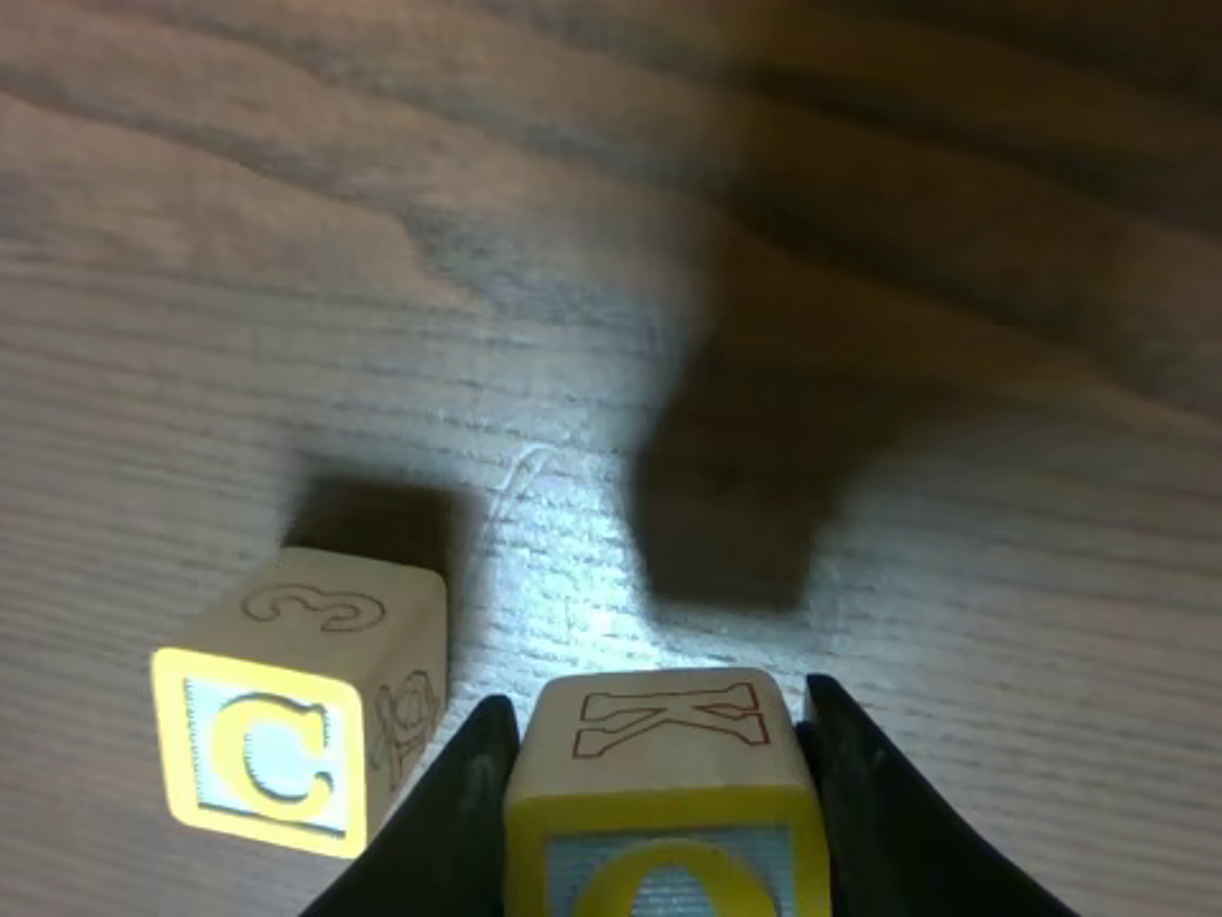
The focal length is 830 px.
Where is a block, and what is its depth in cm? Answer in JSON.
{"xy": [299, 676], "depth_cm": 10.4}
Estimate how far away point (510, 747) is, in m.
0.086
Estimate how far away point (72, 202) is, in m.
0.121
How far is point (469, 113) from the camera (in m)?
0.108
